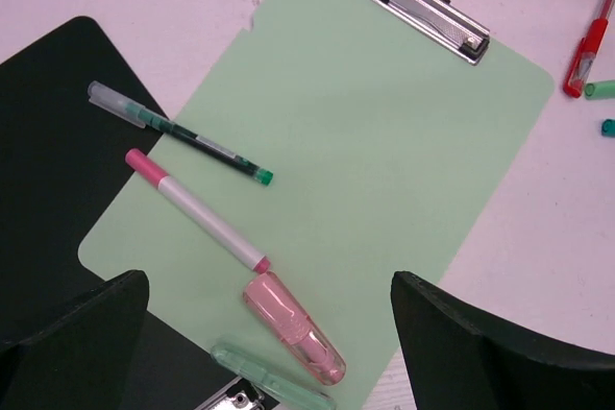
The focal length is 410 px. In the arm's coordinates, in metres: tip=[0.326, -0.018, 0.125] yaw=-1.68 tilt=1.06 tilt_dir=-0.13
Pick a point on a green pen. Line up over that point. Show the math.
Green pen: at (182, 134)
Going straight down, the gripper lands at: (270, 290)
Error right in the picture ~ -0.060 m
Error up in the picture ~ 0.107 m
Picture right, in the arm's axes = (cos(yaw), sin(yaw)) = (cos(-1.68), sin(-1.68)) = (-0.109, -0.994)
Picture up, in the arm's axes = (-sin(yaw), cos(yaw)) = (0.994, -0.109)
Move = error right * picture right + error up * picture up = -0.060 * (-0.109, -0.994) + 0.107 * (0.994, -0.109) = (0.113, 0.048) m
New position = tip + move = (0.326, -0.018) + (0.113, 0.048) = (0.439, 0.030) m
Distance to move = sqrt(0.113**2 + 0.048**2) = 0.123 m
Lined up already (within 0.02 m)? 0.123 >= 0.02, so no
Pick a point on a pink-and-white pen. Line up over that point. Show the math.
Pink-and-white pen: at (196, 209)
Going straight down, the gripper lands at: (270, 290)
Error right in the picture ~ -0.049 m
Error up in the picture ~ 0.055 m
Picture right, in the arm's axes = (cos(yaw), sin(yaw)) = (cos(-1.68), sin(-1.68)) = (-0.109, -0.994)
Picture up, in the arm's axes = (-sin(yaw), cos(yaw)) = (0.994, -0.109)
Move = error right * picture right + error up * picture up = -0.049 * (-0.109, -0.994) + 0.055 * (0.994, -0.109) = (0.060, 0.043) m
New position = tip + move = (0.326, -0.018) + (0.060, 0.043) = (0.386, 0.025) m
Distance to move = sqrt(0.060**2 + 0.043**2) = 0.074 m
Lined up already (within 0.02 m)? 0.074 >= 0.02, so no
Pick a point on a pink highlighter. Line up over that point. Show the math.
Pink highlighter: at (294, 329)
Going straight down, the gripper lands at: (270, 290)
Error right in the picture ~ 0.016 m
Error up in the picture ~ -0.024 m
Picture right, in the arm's axes = (cos(yaw), sin(yaw)) = (cos(-1.68), sin(-1.68)) = (-0.109, -0.994)
Picture up, in the arm's axes = (-sin(yaw), cos(yaw)) = (0.994, -0.109)
Move = error right * picture right + error up * picture up = 0.016 * (-0.109, -0.994) + (-0.024) * (0.994, -0.109) = (-0.026, -0.013) m
New position = tip + move = (0.326, -0.018) + (-0.026, -0.013) = (0.300, -0.031) m
Distance to move = sqrt((-0.026)**2 + (-0.013)**2) = 0.029 m
Lined up already (within 0.02 m)? 0.029 >= 0.02, so no
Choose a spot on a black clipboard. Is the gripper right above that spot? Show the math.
Black clipboard: at (21, 167)
Going straight down, the gripper lands at: (270, 290)
Error right in the picture ~ -0.174 m
Error up in the picture ~ 0.086 m
Picture right, in the arm's axes = (cos(yaw), sin(yaw)) = (cos(-1.68), sin(-1.68)) = (-0.109, -0.994)
Picture up, in the arm's axes = (-sin(yaw), cos(yaw)) = (0.994, -0.109)
Move = error right * picture right + error up * picture up = -0.174 * (-0.109, -0.994) + 0.086 * (0.994, -0.109) = (0.104, 0.164) m
New position = tip + move = (0.326, -0.018) + (0.104, 0.164) = (0.430, 0.146) m
Distance to move = sqrt(0.104**2 + 0.164**2) = 0.194 m
Lined up (within 0.02 m)? 0.194 >= 0.02, so no
